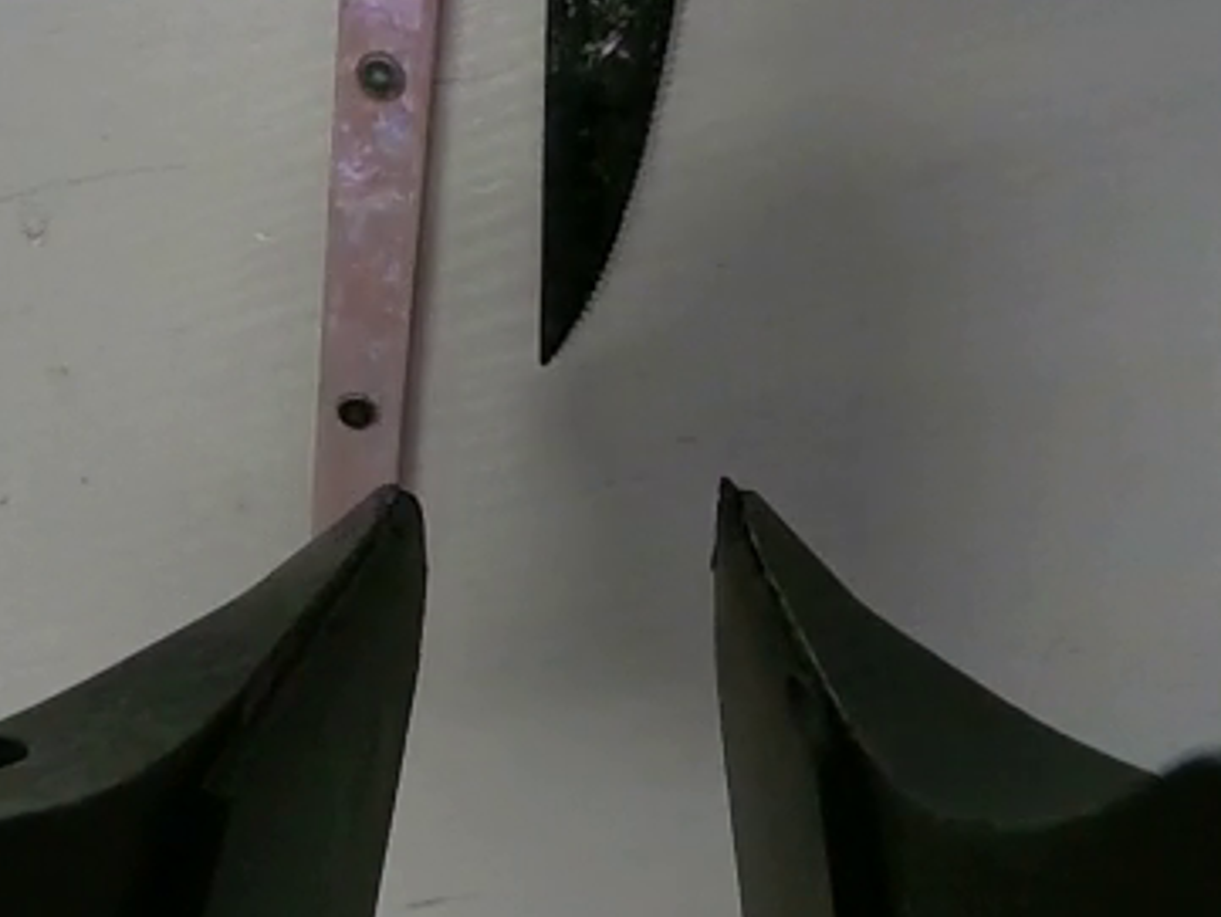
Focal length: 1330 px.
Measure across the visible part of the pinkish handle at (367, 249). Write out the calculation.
Physical span ≈ 1.2 cm
Endpoints: (329, 247), (417, 252)
Apparent span = sqrt((417 - 329)^2 + (252 - 247)^2) = 88 px
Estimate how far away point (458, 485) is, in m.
0.193
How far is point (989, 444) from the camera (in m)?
0.186
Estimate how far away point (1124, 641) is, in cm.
19.8
